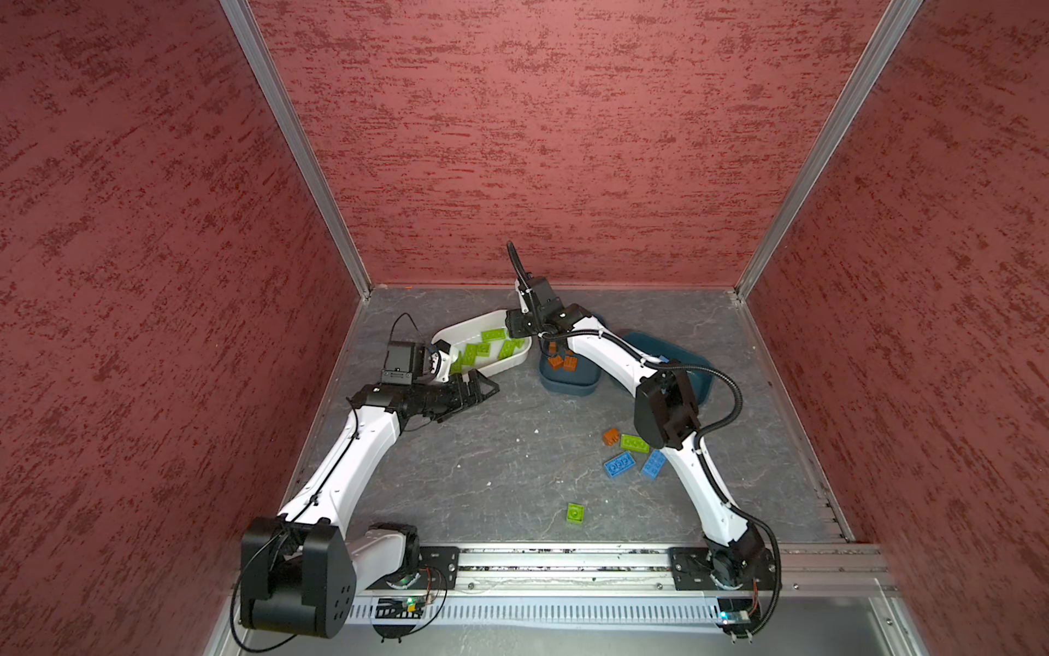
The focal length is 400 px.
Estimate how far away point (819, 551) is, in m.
0.790
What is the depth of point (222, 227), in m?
0.706
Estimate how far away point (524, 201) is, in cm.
104.0
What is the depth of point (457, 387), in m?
0.725
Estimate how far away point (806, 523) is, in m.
0.818
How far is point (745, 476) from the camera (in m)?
0.879
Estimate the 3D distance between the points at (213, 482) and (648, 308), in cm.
109.2
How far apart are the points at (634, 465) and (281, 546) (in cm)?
66.6
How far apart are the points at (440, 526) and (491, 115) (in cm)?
87.8
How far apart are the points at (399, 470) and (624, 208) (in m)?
0.854
